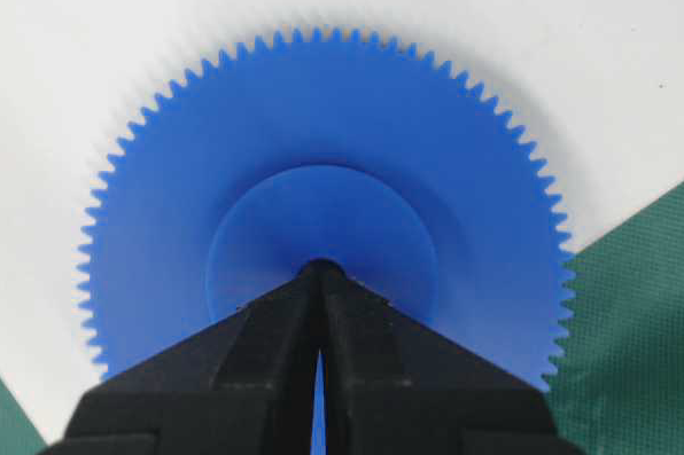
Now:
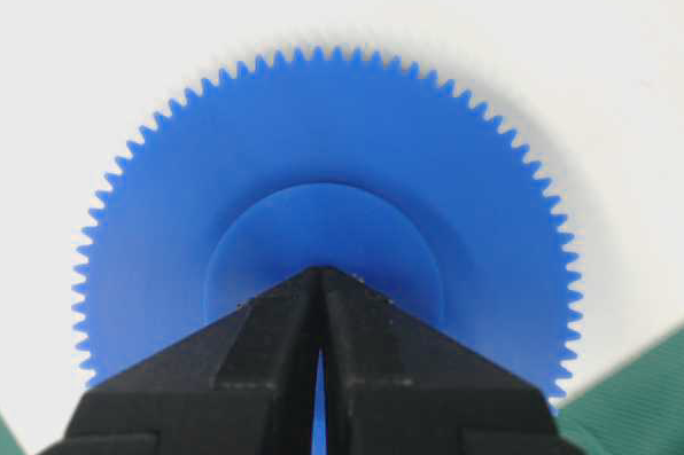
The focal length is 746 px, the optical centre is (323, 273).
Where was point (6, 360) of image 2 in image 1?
[16, 341]
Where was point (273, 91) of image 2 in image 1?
[274, 68]
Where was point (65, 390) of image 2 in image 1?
[75, 370]
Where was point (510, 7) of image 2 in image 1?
out of view
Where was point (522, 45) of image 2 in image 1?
[518, 24]
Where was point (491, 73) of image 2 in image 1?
[488, 52]
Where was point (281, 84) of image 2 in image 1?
[282, 61]
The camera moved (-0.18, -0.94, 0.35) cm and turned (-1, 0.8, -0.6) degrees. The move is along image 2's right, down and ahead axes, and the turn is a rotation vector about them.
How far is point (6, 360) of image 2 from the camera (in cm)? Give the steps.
In image 1: (16, 341)
Lens distortion: small
With the camera's turn undone = (16, 341) rotated by (1, -0.8, 0.6) degrees = (4, 325)
Parallax in y = 325 - 360 = -35 px
Pixels from centre = 325 - 273 = 52 px
Depth = (focal length · move down - pixels from centre · move ahead) / parallax = (746 · (-0.94) - 52 · 0.35) / (-35) = (-701.24 - 18.2) / (-35) = -719.44 / (-35) = 20.6 cm
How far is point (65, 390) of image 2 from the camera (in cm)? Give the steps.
In image 1: (75, 370)
Lens distortion: small
With the camera's turn undone = (75, 370) rotated by (1, -0.8, 0.6) degrees = (63, 355)
Parallax in y = 355 - 390 = -35 px
Pixels from centre = 355 - 273 = 82 px
Depth = (focal length · move down - pixels from centre · move ahead) / parallax = (746 · (-0.94) - 82 · 0.35) / (-35) = (-701.24 - 28.7) / (-35) = -729.94 / (-35) = 20.9 cm
